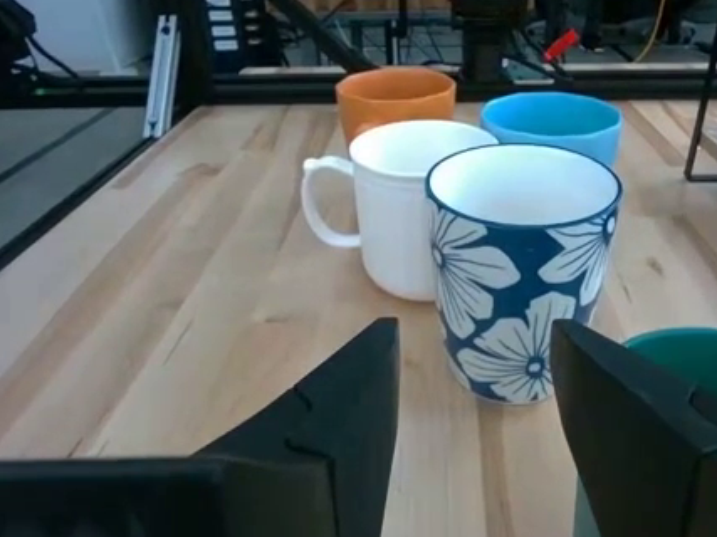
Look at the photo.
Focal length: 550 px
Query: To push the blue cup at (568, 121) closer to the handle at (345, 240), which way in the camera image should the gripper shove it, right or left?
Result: left
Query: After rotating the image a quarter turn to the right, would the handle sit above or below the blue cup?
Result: above
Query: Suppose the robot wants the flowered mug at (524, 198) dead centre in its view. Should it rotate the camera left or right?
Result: right
